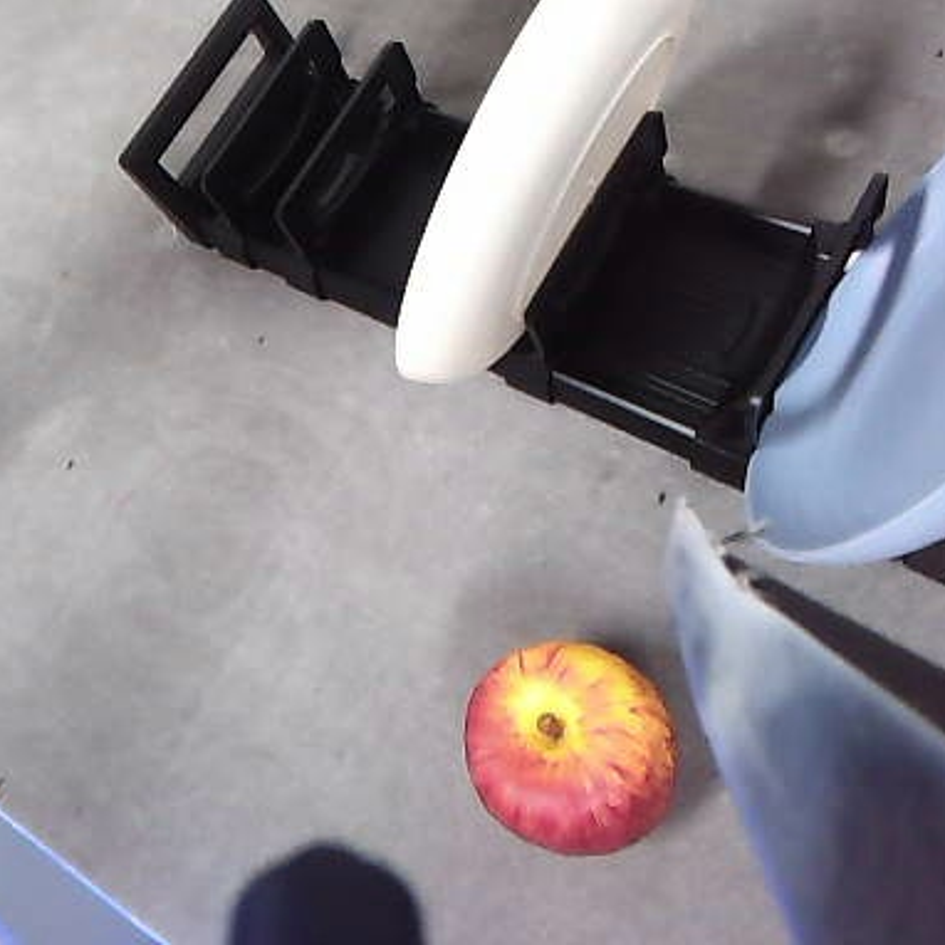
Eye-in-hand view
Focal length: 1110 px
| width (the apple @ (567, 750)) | 7.1 centimeters |
